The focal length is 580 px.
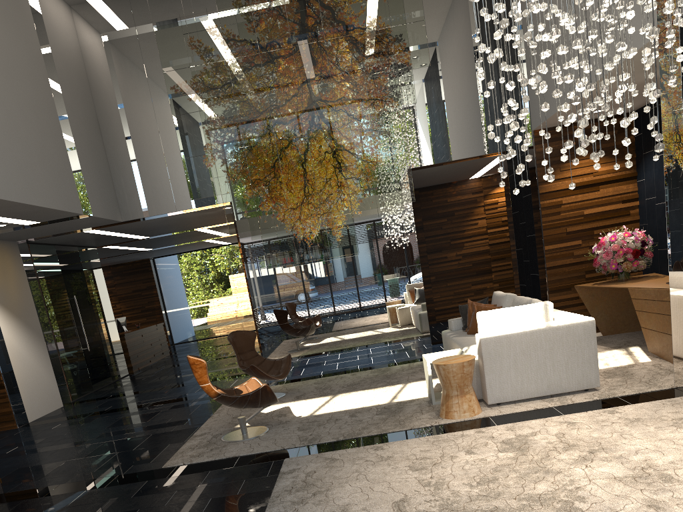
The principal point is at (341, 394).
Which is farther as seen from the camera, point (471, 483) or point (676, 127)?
point (676, 127)

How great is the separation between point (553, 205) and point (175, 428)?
18.7 ft

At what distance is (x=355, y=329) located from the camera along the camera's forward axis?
951 centimetres

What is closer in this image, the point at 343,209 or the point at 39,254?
the point at 343,209

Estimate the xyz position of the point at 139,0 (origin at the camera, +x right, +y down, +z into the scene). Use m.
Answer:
(-2.99, -5.84, 8.53)

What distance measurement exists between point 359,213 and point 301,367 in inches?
104

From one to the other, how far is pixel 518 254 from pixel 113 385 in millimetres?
8036

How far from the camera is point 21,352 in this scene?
354 inches

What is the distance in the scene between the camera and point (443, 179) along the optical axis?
11105 mm

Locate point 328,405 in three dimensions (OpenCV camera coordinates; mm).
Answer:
(-148, 132, 6544)

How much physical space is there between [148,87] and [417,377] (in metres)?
6.13

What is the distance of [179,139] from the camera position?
8074mm

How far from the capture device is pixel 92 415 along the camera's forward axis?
8569 millimetres

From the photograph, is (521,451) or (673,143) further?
(673,143)

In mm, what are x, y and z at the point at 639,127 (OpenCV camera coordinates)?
(3806, -3408, 7334)

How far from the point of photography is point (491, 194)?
463 inches

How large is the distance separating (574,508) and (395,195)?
611 cm

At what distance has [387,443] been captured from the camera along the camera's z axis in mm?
4815

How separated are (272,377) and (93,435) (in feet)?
7.74

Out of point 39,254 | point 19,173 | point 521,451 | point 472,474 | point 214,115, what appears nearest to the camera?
point 472,474

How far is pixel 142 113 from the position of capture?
887 cm

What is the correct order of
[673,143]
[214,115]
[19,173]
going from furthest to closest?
[214,115] → [19,173] → [673,143]

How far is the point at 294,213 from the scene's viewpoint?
325 inches
